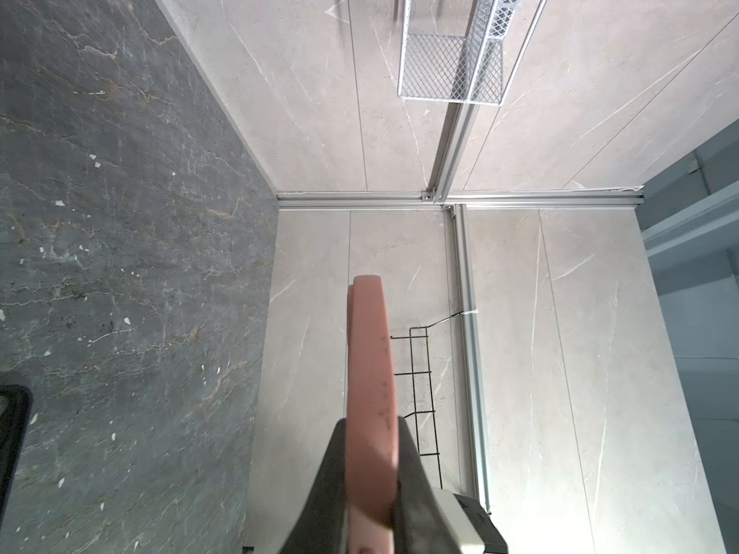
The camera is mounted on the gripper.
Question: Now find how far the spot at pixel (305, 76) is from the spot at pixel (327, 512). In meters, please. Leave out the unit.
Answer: 0.557

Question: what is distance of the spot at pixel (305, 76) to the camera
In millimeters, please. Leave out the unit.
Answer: 489

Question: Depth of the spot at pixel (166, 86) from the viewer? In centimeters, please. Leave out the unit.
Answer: 37.3

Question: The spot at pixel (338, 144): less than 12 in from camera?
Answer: no

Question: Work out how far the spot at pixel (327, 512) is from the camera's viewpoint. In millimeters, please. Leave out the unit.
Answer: 63

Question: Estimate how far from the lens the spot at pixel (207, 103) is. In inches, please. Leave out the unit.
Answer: 18.1

